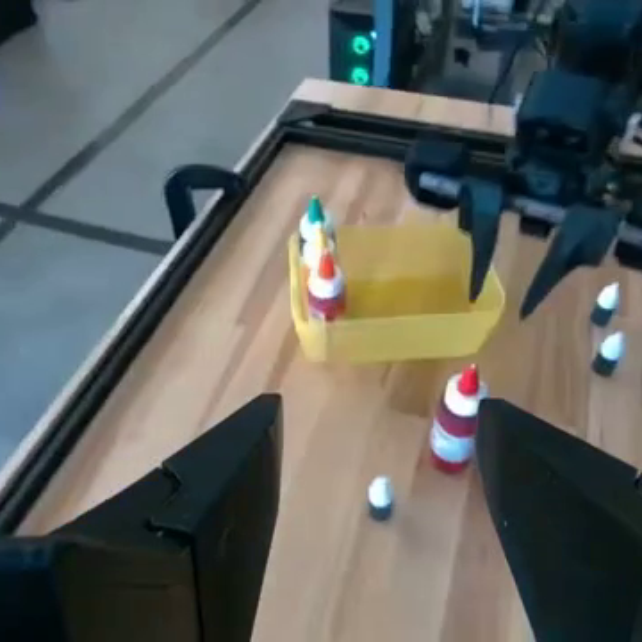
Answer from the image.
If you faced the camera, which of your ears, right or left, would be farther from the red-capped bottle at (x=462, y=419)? Right
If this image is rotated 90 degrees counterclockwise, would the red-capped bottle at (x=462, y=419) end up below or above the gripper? Above
